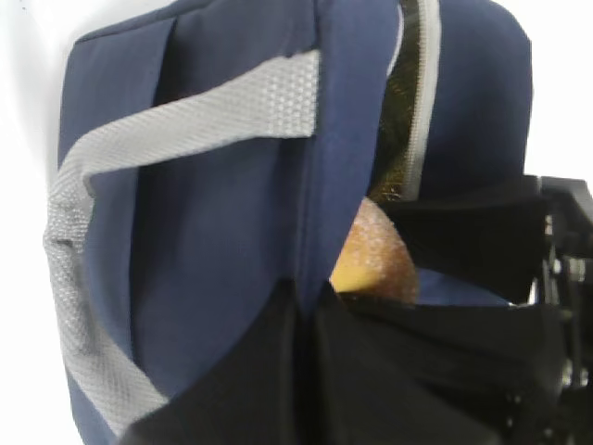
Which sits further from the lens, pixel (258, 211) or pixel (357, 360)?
pixel (258, 211)
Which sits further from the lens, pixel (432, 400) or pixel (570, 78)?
pixel (570, 78)
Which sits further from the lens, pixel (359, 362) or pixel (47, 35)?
pixel (47, 35)
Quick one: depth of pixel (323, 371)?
approx. 79 mm
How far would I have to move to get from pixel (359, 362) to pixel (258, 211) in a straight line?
approx. 56 mm
